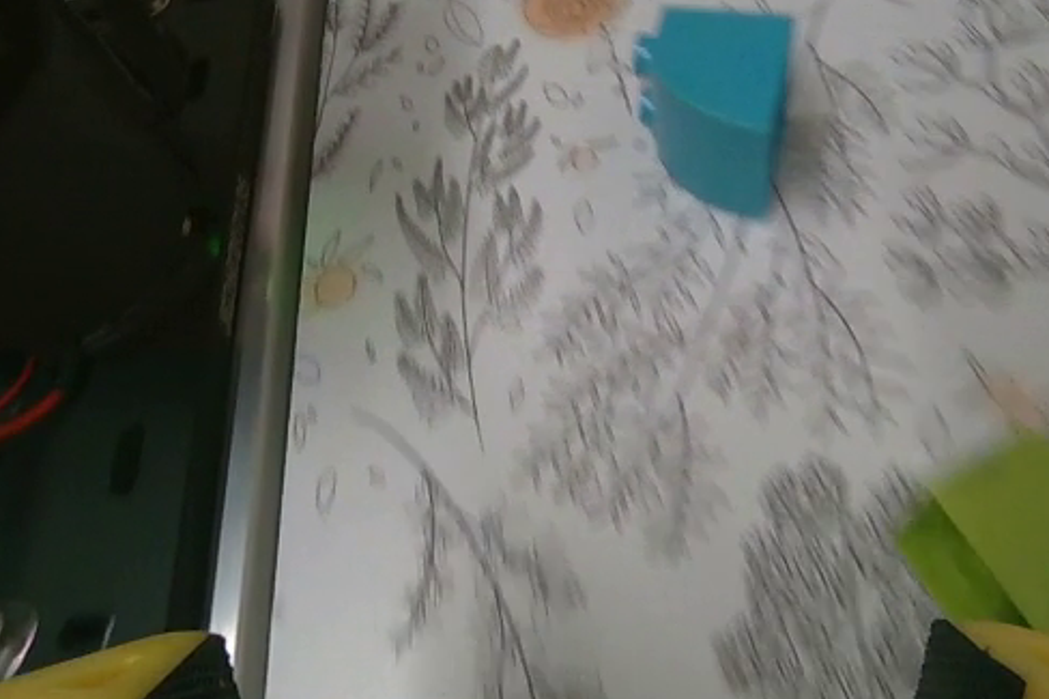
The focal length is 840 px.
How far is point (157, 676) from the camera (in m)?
0.078
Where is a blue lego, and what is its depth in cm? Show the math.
Pixel: (714, 69)
Edge pixels: (704, 200), (717, 11)
Size in the image = sqrt((717 - 704)^2 + (200 - 11)^2) = 189 px
Real size: about 4.0 cm
Distance from the camera = focal length * real size / size in the image = 840 * 4.0 / 189 = 17.8 cm
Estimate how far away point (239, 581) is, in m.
0.170
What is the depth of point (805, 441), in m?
0.166
